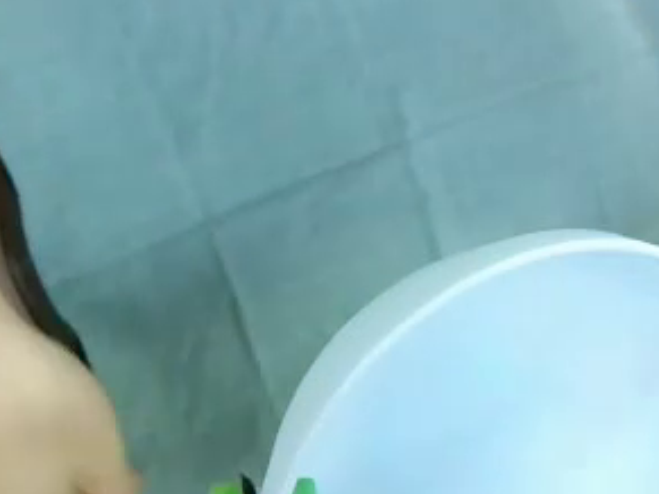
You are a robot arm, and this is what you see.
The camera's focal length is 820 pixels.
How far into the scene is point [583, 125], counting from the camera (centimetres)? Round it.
41
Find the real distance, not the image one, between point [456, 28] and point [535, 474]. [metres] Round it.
0.28
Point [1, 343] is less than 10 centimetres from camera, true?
no
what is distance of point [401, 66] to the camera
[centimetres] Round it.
39
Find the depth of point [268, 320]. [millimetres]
376
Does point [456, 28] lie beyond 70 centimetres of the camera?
no
